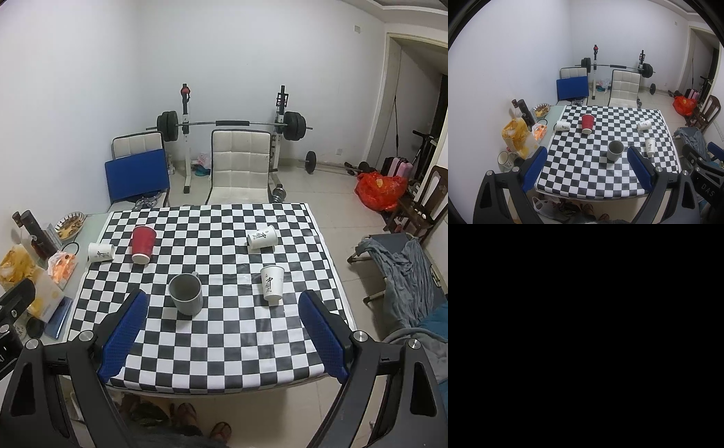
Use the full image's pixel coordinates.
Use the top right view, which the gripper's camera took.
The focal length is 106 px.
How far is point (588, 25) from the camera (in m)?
1.616
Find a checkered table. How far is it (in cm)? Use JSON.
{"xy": [586, 165], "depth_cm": 54.9}
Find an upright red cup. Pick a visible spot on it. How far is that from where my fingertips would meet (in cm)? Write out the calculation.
Where the fingertips would meet: at (586, 144), depth ≈ 13.1 cm
Upright red cup: at (588, 123), depth ≈ 68.7 cm
Ahead = object depth − fingertip depth = 68.7 − 13.1 = 55.6 cm
Right of the fingertips ≈ 0.8 cm
Down from the fingertips ≈ 0.9 cm
Total distance = √(ahead² + right² + down²) = √(55.6² + 0.8² + 0.9²) = 55.6 cm
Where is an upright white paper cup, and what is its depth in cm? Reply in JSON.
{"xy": [650, 147], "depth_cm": 54.1}
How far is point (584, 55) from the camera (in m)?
2.106
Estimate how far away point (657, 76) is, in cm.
222.6
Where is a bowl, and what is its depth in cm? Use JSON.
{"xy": [542, 110], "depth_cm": 88.6}
